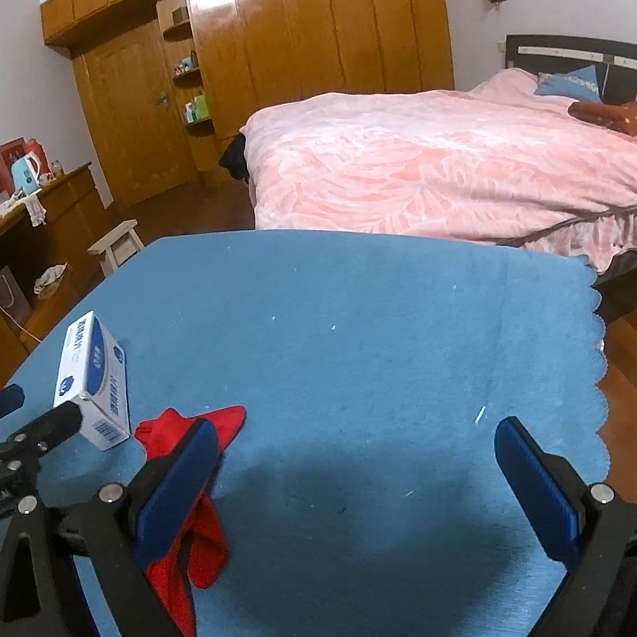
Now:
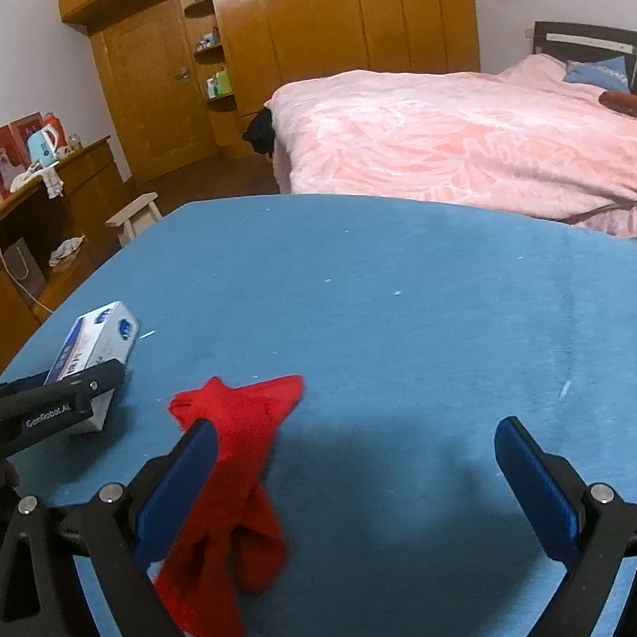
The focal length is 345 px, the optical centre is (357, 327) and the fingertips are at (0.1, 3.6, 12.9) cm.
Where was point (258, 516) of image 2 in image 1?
[206, 524]
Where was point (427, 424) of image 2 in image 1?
[348, 447]
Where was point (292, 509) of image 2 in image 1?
[232, 519]
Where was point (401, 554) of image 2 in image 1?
[323, 559]
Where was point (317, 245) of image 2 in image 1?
[268, 283]
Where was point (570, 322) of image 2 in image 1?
[496, 349]
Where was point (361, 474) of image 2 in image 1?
[291, 490]
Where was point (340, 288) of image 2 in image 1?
[286, 324]
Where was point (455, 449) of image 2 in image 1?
[372, 470]
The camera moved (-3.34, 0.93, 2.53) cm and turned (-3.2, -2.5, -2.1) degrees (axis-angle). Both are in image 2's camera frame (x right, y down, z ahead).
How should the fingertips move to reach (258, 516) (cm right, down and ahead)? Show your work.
Match in image 1: (206, 524)
Lens distortion: too large to triangulate
Depth by eye ≈ 13.2 cm
Right of the camera ≈ -4.4 cm
Down from the camera ≈ 8.4 cm
Offset = (right, down, depth) - fingertips = (-4.4, 8.4, 13.2) - (0.1, 3.6, 12.9) = (-4.5, 4.8, 0.3) cm
If I closed now, would that point be between the fingertips? no
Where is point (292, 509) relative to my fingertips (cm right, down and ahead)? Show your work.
Match in image 1: (232, 519)
Lens distortion: too large to triangulate
Depth by eye ≈ 13.8 cm
Right of the camera ≈ -2.9 cm
Down from the camera ≈ 8.2 cm
Offset = (right, down, depth) - fingertips = (-2.9, 8.2, 13.8) - (0.1, 3.6, 12.9) = (-3.0, 4.6, 0.9) cm
If I closed now, would that point be between the fingertips? no
